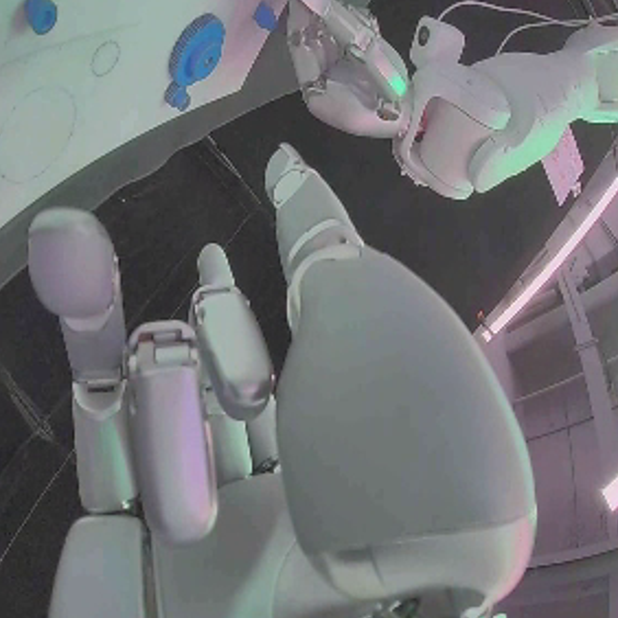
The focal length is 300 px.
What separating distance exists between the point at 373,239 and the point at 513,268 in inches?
24.05

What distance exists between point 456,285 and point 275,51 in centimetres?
95.6

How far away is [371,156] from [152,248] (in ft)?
2.425

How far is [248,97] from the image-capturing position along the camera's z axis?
0.440m

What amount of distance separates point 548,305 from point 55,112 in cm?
326.2

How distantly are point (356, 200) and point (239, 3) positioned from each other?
2.656 feet

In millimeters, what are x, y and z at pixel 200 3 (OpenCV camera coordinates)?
(-89, -202, 182)

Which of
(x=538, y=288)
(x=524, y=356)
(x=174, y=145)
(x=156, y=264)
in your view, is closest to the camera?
(x=174, y=145)

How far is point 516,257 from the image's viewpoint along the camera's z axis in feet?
3.336

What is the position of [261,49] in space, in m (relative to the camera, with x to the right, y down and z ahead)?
(-0.064, -0.287, 0.342)

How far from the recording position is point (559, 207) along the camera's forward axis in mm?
944

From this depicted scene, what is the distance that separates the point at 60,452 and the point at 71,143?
24.29 inches

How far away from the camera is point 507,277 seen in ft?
3.418

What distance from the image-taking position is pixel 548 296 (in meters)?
2.257

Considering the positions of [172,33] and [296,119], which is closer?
[172,33]

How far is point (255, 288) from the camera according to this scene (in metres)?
0.886

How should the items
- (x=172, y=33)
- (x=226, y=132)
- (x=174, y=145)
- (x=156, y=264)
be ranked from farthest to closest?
1. (x=226, y=132)
2. (x=156, y=264)
3. (x=174, y=145)
4. (x=172, y=33)

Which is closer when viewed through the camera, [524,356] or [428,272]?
[428,272]

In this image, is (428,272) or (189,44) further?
(428,272)

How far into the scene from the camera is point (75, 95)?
0.139 metres

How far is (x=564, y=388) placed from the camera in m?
2.168

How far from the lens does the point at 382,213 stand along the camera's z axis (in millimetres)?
1005

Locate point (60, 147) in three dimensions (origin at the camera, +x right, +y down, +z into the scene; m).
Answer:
(-0.183, -0.093, 0.157)
